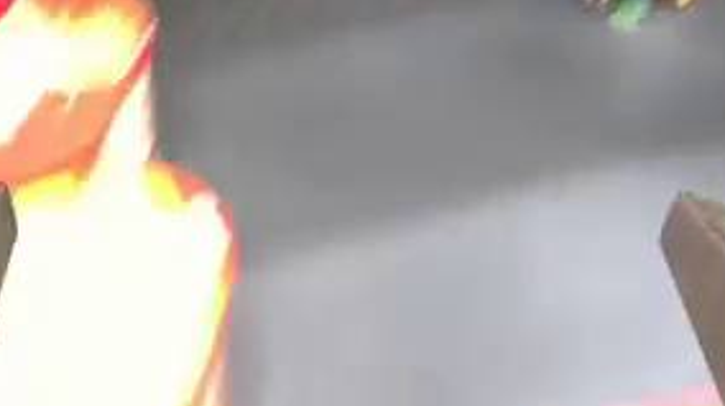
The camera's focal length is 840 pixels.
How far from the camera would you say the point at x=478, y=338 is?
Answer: From where the picture was taken, the point at x=478, y=338 is about 33.9 cm away.
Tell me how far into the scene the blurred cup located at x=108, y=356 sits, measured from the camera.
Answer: The blurred cup located at x=108, y=356 is at a depth of 23.1 cm.
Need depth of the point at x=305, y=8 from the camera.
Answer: The point at x=305, y=8 sits 46.6 cm from the camera.
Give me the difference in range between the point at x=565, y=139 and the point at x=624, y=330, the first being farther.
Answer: In this image, the point at x=565, y=139 is behind the point at x=624, y=330 by roughly 7.2 cm.
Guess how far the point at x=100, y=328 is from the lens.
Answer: The z-distance from the camera to the point at x=100, y=328 is 23.6 cm.
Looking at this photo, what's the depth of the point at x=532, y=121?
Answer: Relative to the camera, the point at x=532, y=121 sits at a depth of 42.4 cm.
